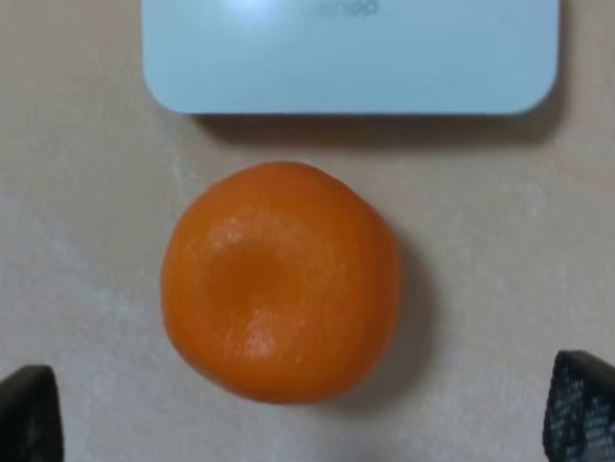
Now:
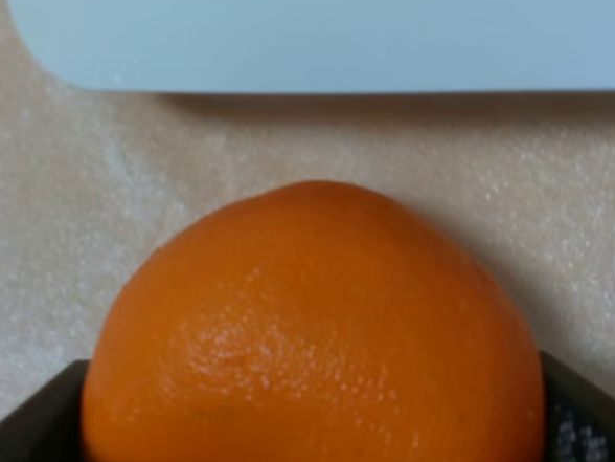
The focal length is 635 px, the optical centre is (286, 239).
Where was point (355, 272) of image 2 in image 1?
[311, 181]
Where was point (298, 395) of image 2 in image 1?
[284, 227]
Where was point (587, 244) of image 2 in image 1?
[441, 219]
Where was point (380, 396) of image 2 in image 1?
[321, 227]
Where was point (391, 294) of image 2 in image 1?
[327, 190]
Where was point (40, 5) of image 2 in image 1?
[162, 71]
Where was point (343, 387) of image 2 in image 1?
[305, 223]
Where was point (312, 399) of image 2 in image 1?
[290, 229]
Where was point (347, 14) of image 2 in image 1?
[310, 77]
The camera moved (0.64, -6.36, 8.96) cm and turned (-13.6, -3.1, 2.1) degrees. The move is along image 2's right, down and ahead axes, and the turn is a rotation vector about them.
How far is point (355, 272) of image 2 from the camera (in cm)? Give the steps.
Same point in image 1: (311, 181)
Lens distortion: small
With the camera's turn undone = (311, 181) rotated by (13.6, 3.1, -2.1) degrees = (343, 20)
Parallax in y = 20 - 272 = -252 px
Pixels from centre = 20 - 239 = -219 px
Depth = (focal length * move down - pixels from centre * move ahead) / parallax = (635 * (-6.36) - (-219) * 8.96) / (-252) = (-4038.6 - (-1962.24)) / (-252) = -2076.36 / (-252) = 8.2 cm
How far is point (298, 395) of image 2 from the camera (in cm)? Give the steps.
Same point in image 1: (284, 227)
Lens distortion: small
With the camera's turn undone = (284, 227) rotated by (13.6, 3.1, -2.1) degrees = (316, 72)
Parallax in y = 72 - 395 = -323 px
Pixels from centre = 72 - 239 = -167 px
Depth = (focal length * move down - pixels from centre * move ahead) / parallax = (635 * (-6.36) - (-167) * 8.96) / (-323) = (-4038.6 - (-1496.32)) / (-323) = -2542.28 / (-323) = 7.9 cm
